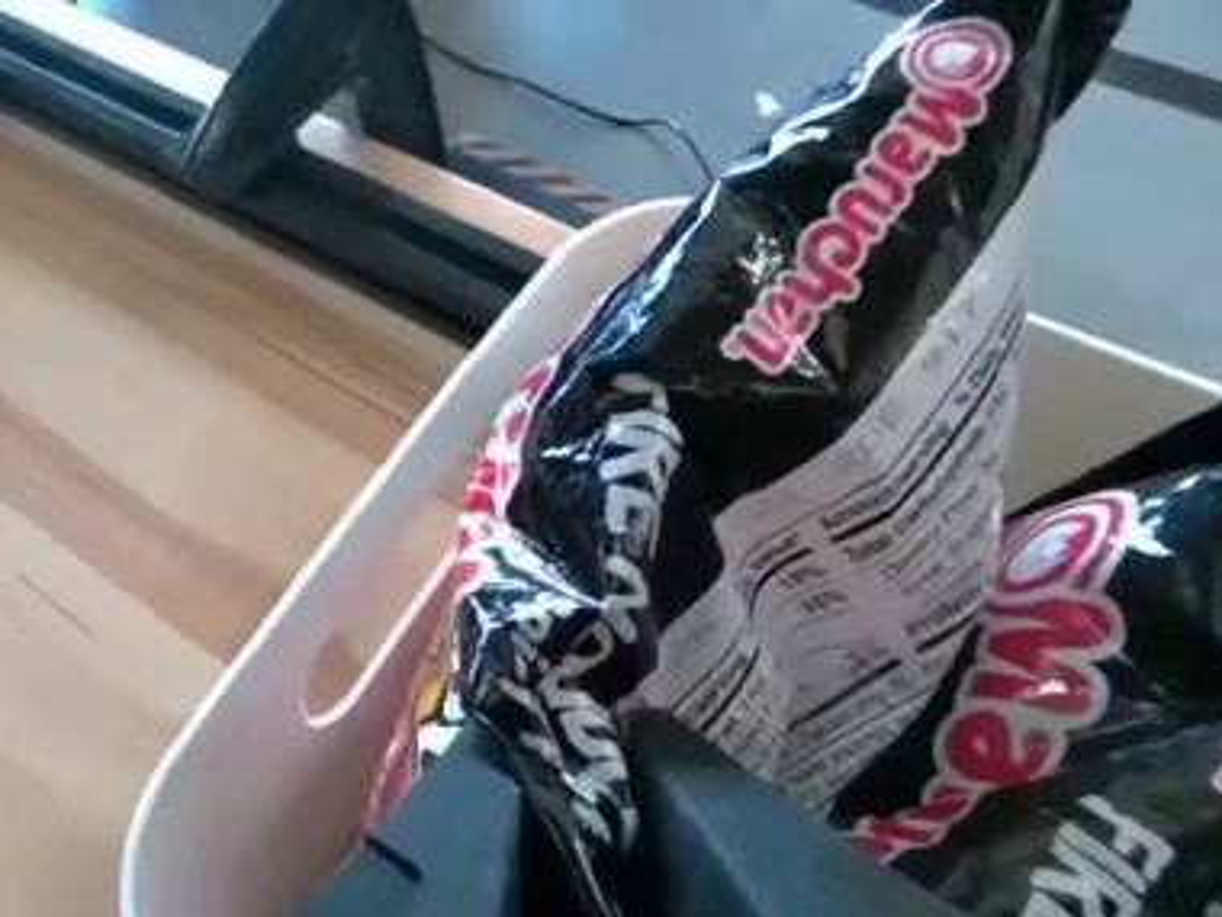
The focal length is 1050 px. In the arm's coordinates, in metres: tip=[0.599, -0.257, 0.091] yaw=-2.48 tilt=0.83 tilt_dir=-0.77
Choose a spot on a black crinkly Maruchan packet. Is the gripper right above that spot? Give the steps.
Black crinkly Maruchan packet: pixel (786, 548)
Where the gripper would land: (582, 755)
Gap right in the image ≈ 0.022 m
Gap up in the image ≈ 0.017 m
Image right, in the arm's axes = (cos(yaw), sin(yaw)) = (cos(-2.48), sin(-2.48)) = (-0.789, -0.614)
Image up, in the arm's axes = (-sin(yaw), cos(yaw)) = (0.614, -0.789)
Move = gap right * image right + gap up * image up = 0.022 * (-0.789, -0.614) + 0.017 * (0.614, -0.789) = (-0.007, -0.027) m
New position = tip + move = (0.599, -0.257) + (-0.007, -0.027) = (0.592, -0.284) m
Length of the move = sqrt((-0.007)^2 + (-0.027)^2) = 0.028 m
Lined up (within 0.02 m)? 0.028 >= 0.02, so no
